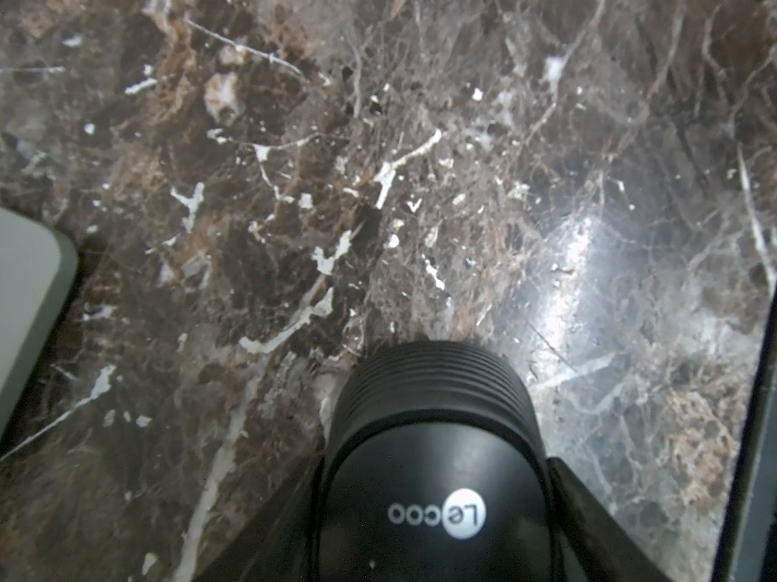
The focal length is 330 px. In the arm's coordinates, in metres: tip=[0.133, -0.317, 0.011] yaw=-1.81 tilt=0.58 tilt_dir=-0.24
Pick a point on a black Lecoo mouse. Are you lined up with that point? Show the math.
Black Lecoo mouse: pixel (433, 454)
Spot straight below the gripper: (431, 475)
Gap right in the image ≈ 0.001 m
Gap up in the image ≈ 0.015 m
Image right, in the arm's axes = (cos(yaw), sin(yaw)) = (cos(-1.81), sin(-1.81)) = (-0.237, -0.972)
Image up, in the arm's axes = (-sin(yaw), cos(yaw)) = (0.972, -0.237)
Move = gap right · image right + gap up · image up = 0.001 · (-0.237, -0.972) + 0.015 · (0.972, -0.237) = (0.014, -0.005) m
New position = tip + move = (0.133, -0.317) + (0.014, -0.005) = (0.147, -0.322) m
Length of the move = √(0.014² + (-0.005)²) = 0.015 m
Lined up (within 0.02 m)? 0.015 < 0.02, so yes
